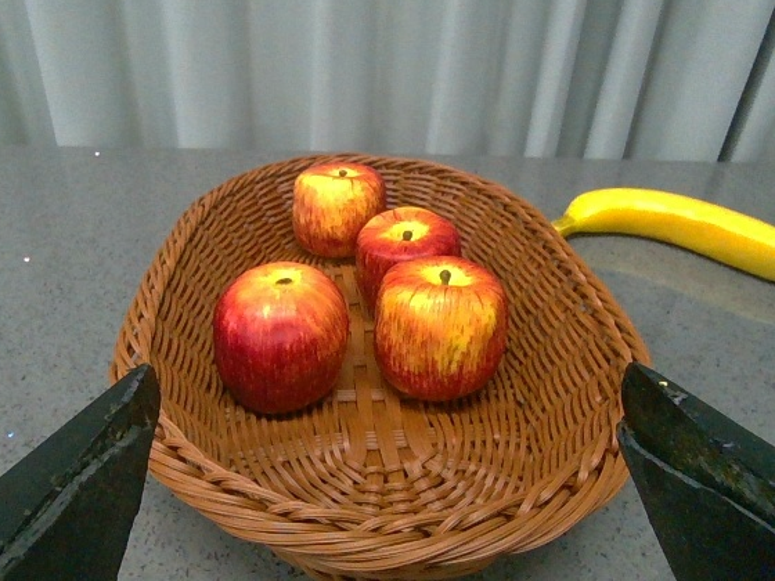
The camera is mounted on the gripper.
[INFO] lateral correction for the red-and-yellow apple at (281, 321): Left.
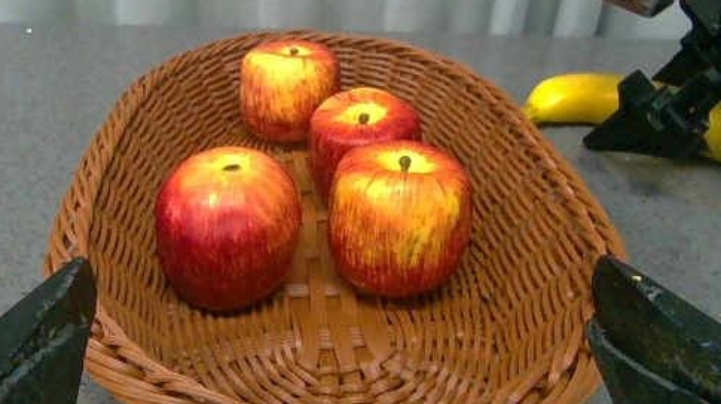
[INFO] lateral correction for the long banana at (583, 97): Right.
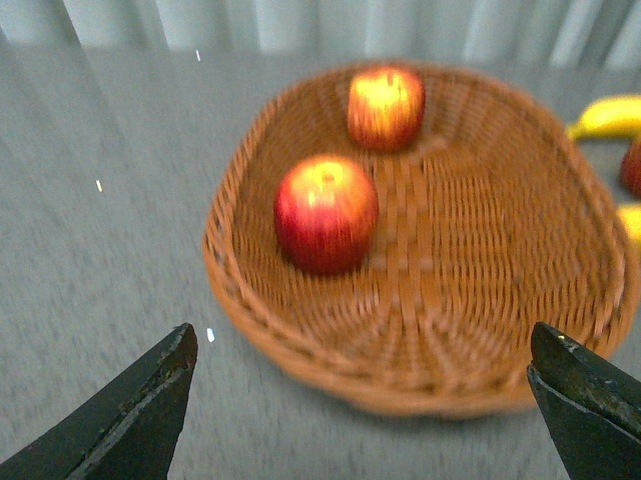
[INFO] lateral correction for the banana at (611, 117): Right.
